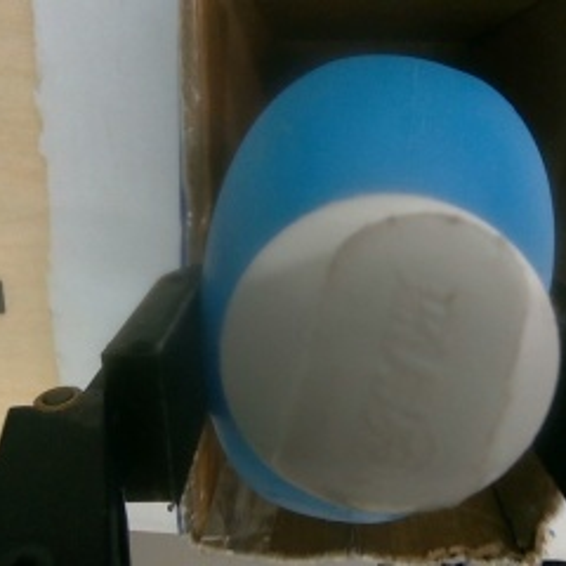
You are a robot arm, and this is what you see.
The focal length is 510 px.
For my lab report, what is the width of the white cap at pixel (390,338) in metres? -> 0.044
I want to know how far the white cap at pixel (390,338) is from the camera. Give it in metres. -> 0.067
